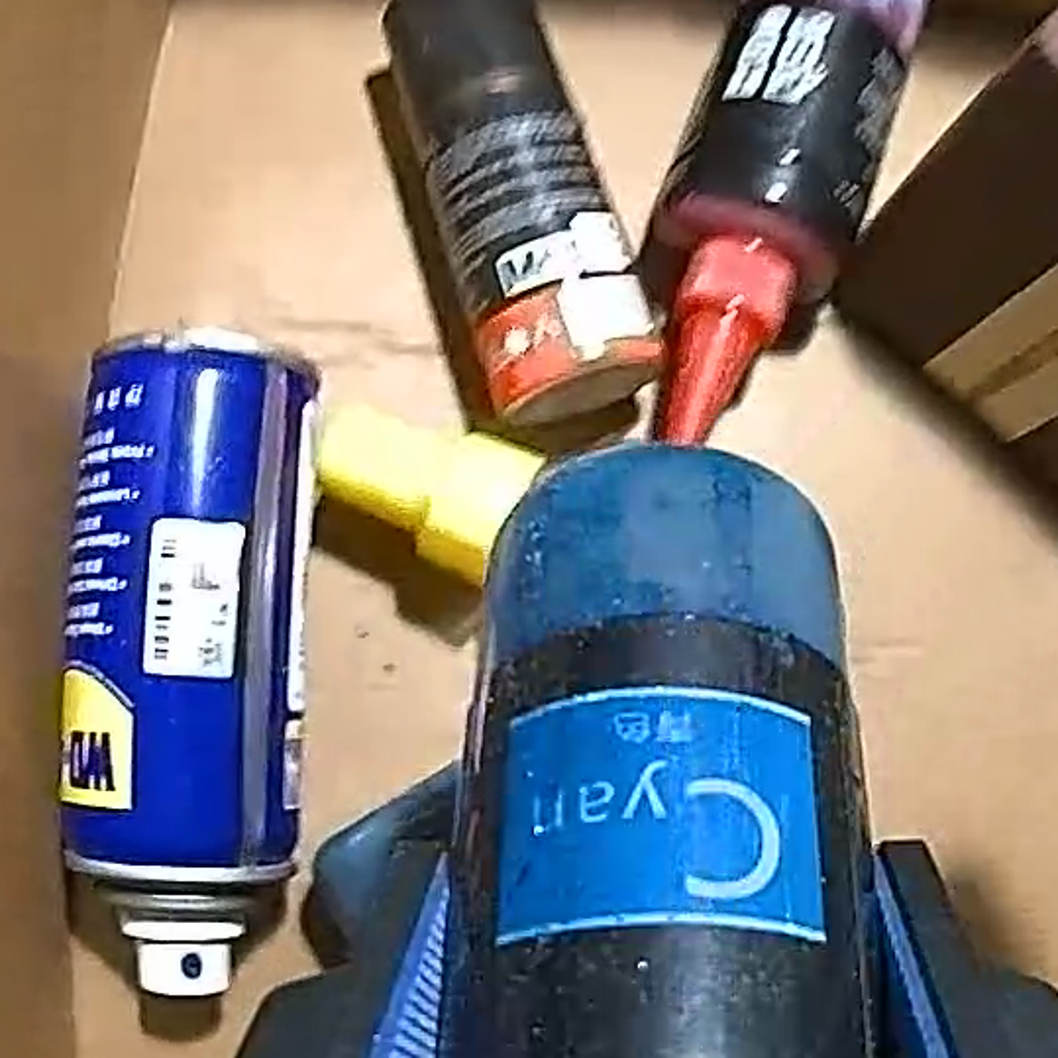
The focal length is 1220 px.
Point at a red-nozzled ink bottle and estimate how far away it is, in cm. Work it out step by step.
Location: (792, 124)
Edges: (680, 145), (866, 218)
Size in the image = √((866 − 680)² + (218 − 145)²) = 200 px
Actual size ≈ 4.0 cm
Depth = focal length × actual size / size in the image = 1220 × 4.0 / 200 = 24.4 cm
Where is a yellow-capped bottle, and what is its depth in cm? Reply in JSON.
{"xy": [415, 479], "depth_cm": 21.3}
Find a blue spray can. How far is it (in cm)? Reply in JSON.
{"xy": [181, 611], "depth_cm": 18.6}
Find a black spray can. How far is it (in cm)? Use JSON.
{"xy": [505, 181], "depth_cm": 22.2}
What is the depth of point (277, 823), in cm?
19.5
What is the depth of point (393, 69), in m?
0.23
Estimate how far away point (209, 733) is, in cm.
18.6
